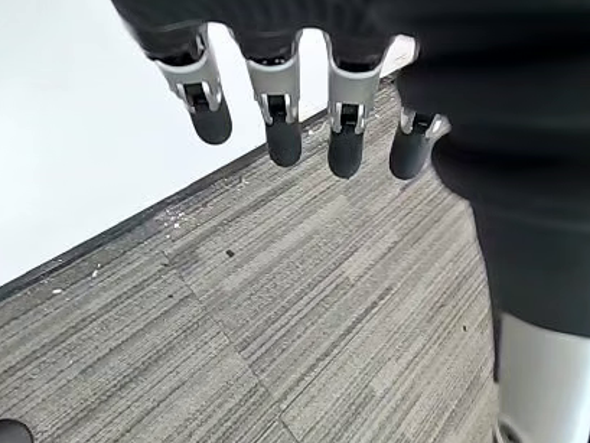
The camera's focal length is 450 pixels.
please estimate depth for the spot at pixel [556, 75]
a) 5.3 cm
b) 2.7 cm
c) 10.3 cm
a) 5.3 cm
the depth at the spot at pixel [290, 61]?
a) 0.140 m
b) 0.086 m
a) 0.140 m
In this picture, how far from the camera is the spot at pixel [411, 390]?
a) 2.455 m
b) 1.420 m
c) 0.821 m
c) 0.821 m
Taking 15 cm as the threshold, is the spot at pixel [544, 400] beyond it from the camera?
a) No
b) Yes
a) No
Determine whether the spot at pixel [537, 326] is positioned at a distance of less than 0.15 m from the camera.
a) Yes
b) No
a) Yes
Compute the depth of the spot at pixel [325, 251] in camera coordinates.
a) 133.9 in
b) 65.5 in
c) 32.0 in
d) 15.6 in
c) 32.0 in
